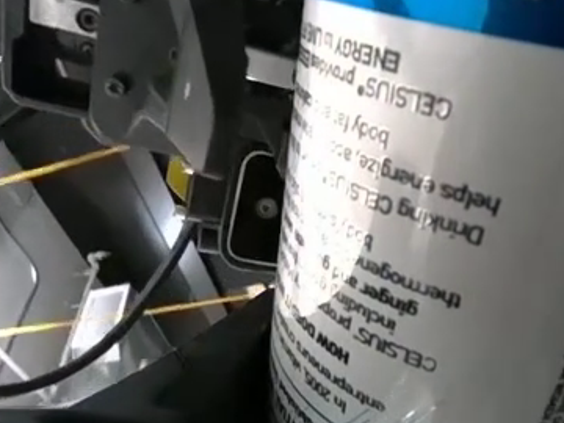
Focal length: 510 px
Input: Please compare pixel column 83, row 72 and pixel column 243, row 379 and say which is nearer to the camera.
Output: pixel column 243, row 379
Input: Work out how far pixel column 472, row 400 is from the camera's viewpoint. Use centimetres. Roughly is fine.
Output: 6
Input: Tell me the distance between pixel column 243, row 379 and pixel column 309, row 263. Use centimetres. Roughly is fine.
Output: 2
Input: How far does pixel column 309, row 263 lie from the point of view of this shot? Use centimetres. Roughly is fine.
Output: 7
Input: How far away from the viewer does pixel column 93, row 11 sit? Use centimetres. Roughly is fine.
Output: 15
